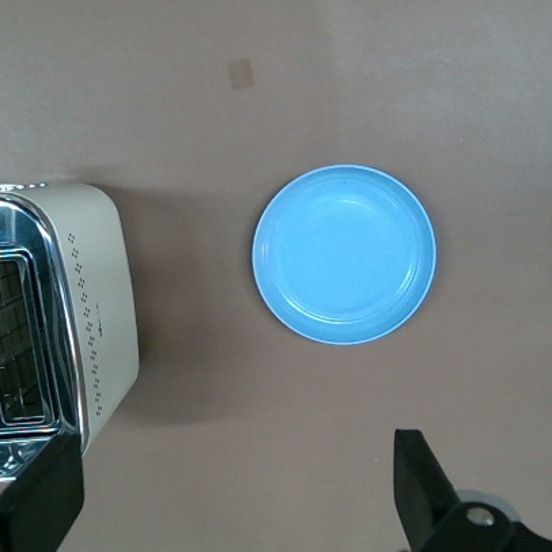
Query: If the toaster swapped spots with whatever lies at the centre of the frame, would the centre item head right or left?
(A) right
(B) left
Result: (B)
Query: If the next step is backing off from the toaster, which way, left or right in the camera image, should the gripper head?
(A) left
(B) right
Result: (B)
